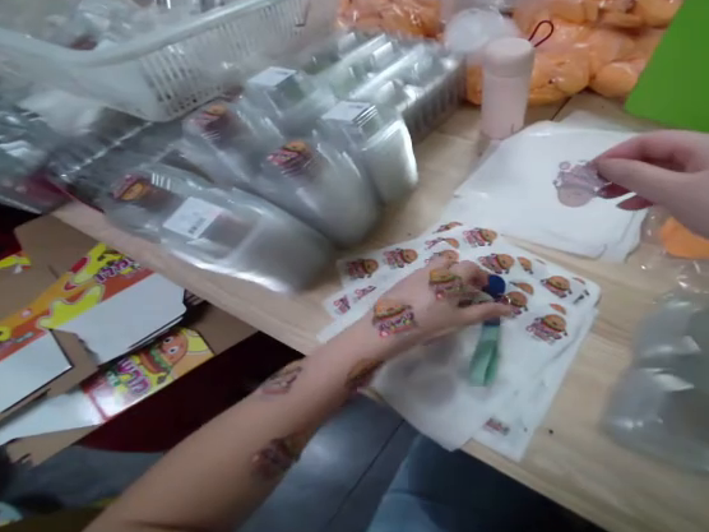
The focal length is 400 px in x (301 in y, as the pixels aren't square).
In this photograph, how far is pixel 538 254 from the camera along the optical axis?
0.43 metres

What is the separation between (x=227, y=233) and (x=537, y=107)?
48.1cm

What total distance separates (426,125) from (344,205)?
23.0 cm

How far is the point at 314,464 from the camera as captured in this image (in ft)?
3.55

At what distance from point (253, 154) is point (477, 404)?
380 millimetres

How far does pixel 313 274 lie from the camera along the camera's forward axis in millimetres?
470

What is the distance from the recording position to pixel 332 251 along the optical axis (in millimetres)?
467

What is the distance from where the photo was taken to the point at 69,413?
1.989ft

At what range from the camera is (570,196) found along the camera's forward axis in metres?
0.24

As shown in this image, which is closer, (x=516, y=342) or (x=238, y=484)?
(x=238, y=484)

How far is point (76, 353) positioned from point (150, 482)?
1.358ft

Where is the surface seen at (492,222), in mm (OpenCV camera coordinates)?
(165, -68, 454)

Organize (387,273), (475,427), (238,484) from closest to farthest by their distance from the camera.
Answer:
1. (238,484)
2. (475,427)
3. (387,273)

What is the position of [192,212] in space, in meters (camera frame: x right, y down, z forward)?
(-0.127, -0.059, 0.340)

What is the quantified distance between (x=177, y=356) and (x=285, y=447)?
14.35 inches

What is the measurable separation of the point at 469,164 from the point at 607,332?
0.32m

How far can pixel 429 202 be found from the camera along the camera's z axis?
0.50 m

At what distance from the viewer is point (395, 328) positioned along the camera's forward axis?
0.31 meters

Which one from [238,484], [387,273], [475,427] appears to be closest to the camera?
[238,484]

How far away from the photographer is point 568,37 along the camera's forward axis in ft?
1.51

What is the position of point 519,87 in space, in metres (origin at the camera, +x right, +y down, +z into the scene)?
(0.199, -0.288, 0.435)
